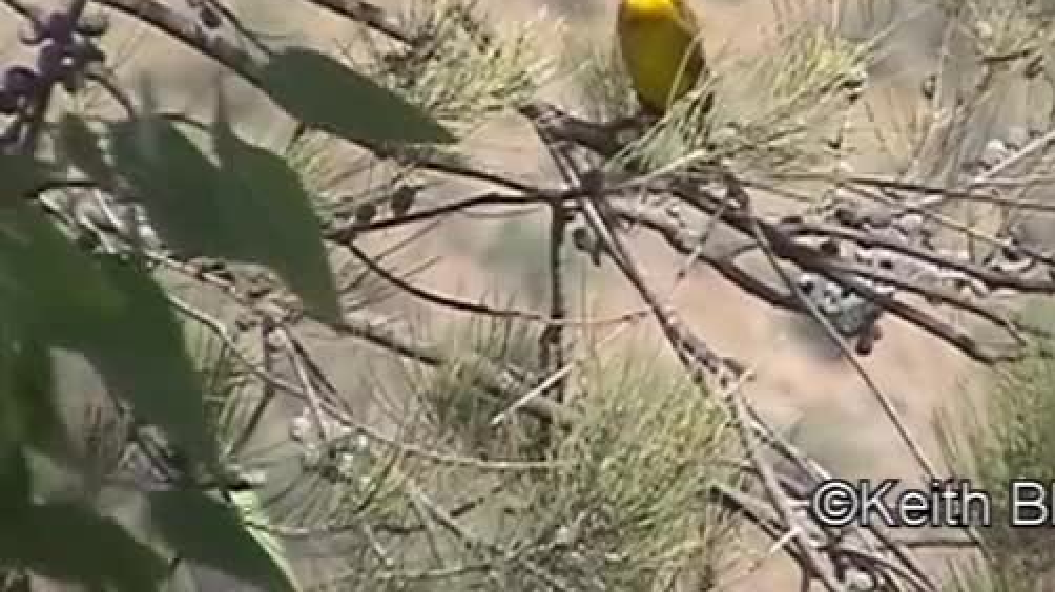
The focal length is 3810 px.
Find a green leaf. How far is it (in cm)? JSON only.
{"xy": [274, 221], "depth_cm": 160.0}
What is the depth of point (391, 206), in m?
2.063
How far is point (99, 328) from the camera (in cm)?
158.1
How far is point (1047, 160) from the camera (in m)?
2.137
